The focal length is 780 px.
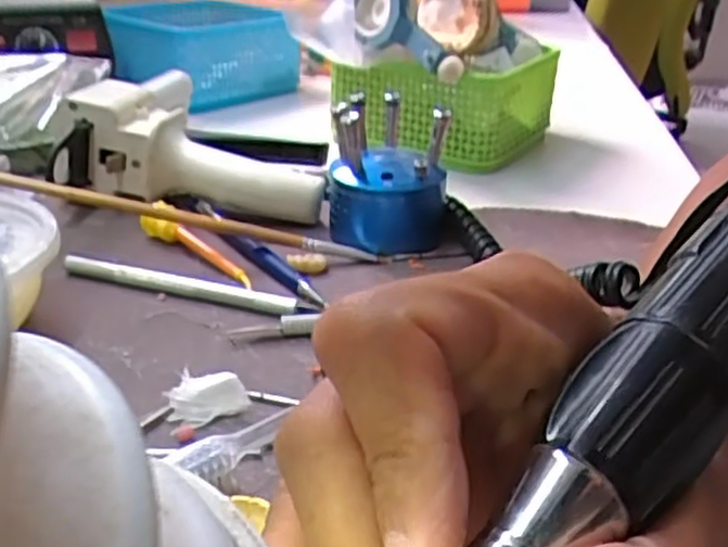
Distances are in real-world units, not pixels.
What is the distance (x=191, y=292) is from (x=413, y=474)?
243 mm

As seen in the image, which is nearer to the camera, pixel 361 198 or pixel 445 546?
pixel 445 546

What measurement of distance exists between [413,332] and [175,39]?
53.1 centimetres

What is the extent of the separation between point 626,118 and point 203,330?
109.1cm

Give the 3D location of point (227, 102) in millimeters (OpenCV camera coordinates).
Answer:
(-110, -137, 628)

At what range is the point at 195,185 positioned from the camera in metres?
0.417

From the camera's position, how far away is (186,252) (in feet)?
1.267

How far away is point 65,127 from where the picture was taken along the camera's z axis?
42.8 centimetres

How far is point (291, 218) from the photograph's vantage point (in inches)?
16.31

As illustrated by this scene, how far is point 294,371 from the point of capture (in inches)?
11.73

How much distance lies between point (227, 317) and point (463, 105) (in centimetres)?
23.4

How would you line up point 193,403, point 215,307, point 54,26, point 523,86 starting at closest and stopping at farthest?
point 193,403 → point 215,307 → point 523,86 → point 54,26

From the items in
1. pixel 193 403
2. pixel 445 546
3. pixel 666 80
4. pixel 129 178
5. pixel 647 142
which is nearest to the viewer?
pixel 445 546

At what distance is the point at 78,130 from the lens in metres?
0.410

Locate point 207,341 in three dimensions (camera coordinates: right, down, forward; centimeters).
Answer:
(-6.3, 2.7, 31.5)

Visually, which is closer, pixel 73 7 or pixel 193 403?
pixel 193 403

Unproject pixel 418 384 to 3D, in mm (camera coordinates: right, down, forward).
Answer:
(8, 17, 121)

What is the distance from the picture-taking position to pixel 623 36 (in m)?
1.301

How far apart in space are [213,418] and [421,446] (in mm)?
164

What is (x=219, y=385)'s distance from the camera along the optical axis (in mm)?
272

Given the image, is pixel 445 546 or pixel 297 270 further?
pixel 297 270

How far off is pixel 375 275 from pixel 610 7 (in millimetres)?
1018

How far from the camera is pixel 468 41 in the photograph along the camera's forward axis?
1.827 ft
